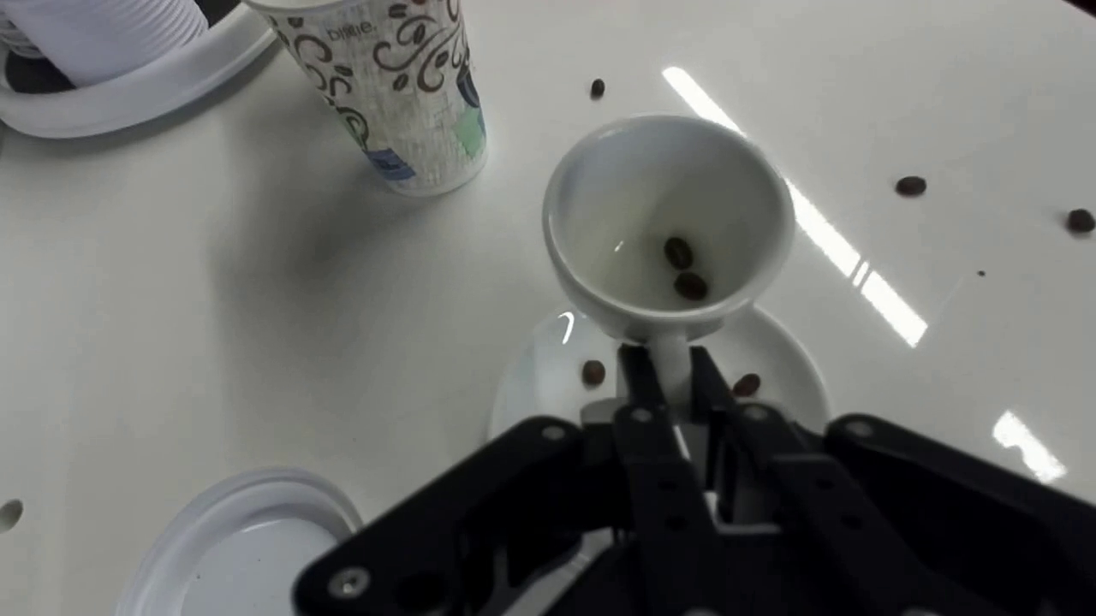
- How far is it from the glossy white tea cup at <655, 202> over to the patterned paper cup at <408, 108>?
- Roughly 13.2 cm.
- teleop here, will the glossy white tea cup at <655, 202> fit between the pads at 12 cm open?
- yep
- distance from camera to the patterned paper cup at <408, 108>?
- It's roughly 26.5 cm from the lens.
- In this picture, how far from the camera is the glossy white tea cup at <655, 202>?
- It's about 18.6 cm away.
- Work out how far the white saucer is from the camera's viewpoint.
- Its depth is about 23.2 cm.
